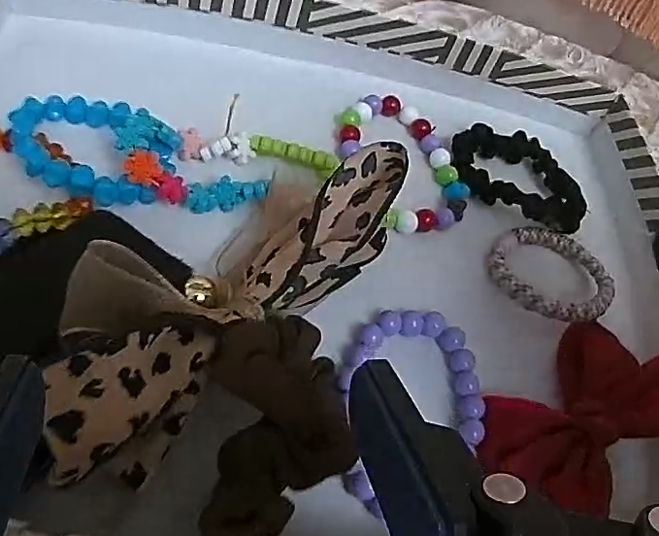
- From the camera's point of view, is point <293, 245> or point <327, 116> farther away? Use a full sentence.
- In terms of distance to the camera, between point <327, 116> and point <293, 245> the larger belongs to point <327, 116>.
- From the camera's point of view, is point <527, 325> or point <12, 437> farther away? Use a full sentence.
- In terms of distance to the camera, between point <12, 437> and point <527, 325> the larger belongs to point <527, 325>.
- From the camera's point of view, is point <235, 279> or point <491, 221> farther away? Use a full sentence.
- In terms of distance to the camera, between point <491, 221> and point <235, 279> the larger belongs to point <491, 221>.
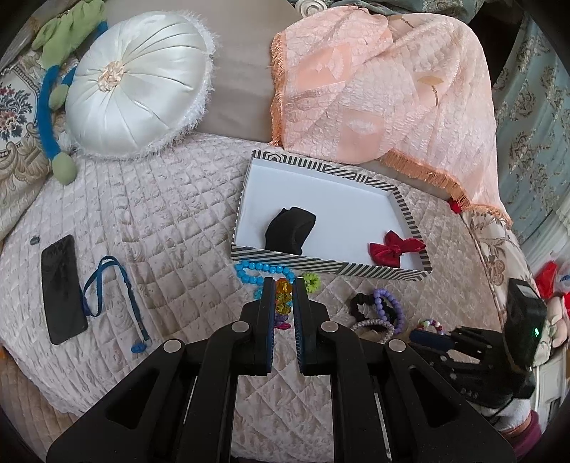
- From the camera's point of view, is point <190, 194> or point <115, 242> farther away? Use a full sentence.
- In terms of distance to the camera, between point <115, 242> and point <190, 194> the larger belongs to point <190, 194>.
- From the camera's point of view, is point <310, 380> or point <353, 115> farther away? Use a full sentence.
- In terms of distance to the camera, between point <353, 115> and point <310, 380> the larger belongs to point <353, 115>.
- From the camera's point of view, is point <283, 412> or point <224, 113> farther away? Use a full sentence.
- In terms of distance to the camera, between point <224, 113> and point <283, 412> the larger belongs to point <224, 113>.
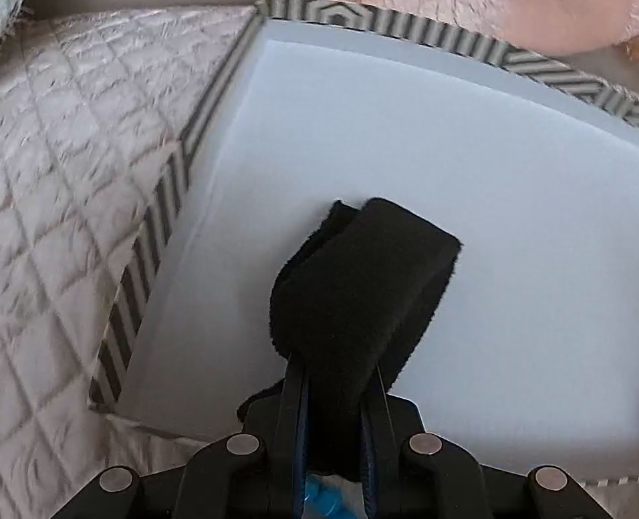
- From the camera's point of view, is point <458, 415> or point <80, 117> farther away? Use a full sentence.
- In terms of distance to the camera, between point <80, 117> and point <458, 415> the larger belongs to point <80, 117>.
